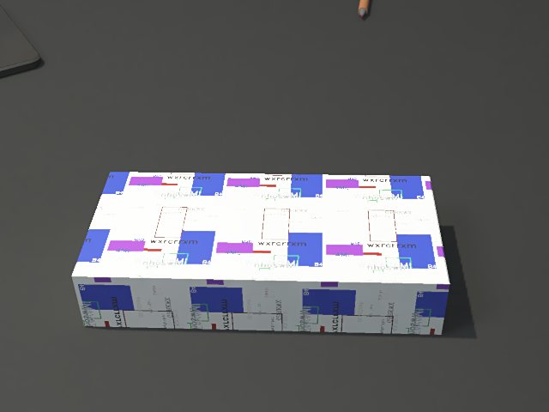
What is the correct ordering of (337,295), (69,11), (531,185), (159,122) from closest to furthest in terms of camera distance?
(337,295)
(531,185)
(159,122)
(69,11)

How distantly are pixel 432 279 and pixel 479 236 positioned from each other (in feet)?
0.30

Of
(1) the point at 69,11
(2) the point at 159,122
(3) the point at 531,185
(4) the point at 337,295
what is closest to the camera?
(4) the point at 337,295

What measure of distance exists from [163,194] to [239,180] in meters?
0.04

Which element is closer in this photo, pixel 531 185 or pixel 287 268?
pixel 287 268

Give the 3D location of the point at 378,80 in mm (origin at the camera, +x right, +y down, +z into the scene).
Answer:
(79, -95, 580)

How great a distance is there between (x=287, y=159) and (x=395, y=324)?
161mm

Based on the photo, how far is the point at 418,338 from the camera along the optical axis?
37.8 cm

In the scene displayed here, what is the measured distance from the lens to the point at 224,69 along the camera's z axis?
59.7 centimetres

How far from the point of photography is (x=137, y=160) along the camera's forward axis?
50.3 centimetres

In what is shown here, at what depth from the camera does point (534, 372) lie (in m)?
0.36

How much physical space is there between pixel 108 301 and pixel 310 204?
11.5 centimetres

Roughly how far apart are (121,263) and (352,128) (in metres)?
0.22

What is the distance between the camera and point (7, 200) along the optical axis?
0.47 metres

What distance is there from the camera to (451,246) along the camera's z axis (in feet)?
1.41

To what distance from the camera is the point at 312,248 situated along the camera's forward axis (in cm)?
37.7

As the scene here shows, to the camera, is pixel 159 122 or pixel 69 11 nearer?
pixel 159 122

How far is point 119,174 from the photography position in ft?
1.41

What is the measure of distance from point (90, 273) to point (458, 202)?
22.3 centimetres

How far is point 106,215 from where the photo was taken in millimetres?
400

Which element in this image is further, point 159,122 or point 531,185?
point 159,122

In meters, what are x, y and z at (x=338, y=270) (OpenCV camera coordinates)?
(0.030, 0.031, 0.364)

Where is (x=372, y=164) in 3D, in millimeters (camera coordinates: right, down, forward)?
(63, -27, 494)
